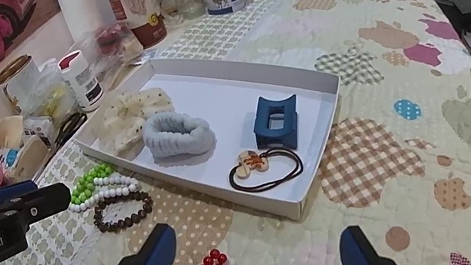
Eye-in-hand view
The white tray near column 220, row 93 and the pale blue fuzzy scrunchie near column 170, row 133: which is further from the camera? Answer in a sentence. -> It would be the white tray.
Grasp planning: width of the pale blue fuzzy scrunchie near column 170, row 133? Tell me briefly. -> Looks like 5.0 cm.
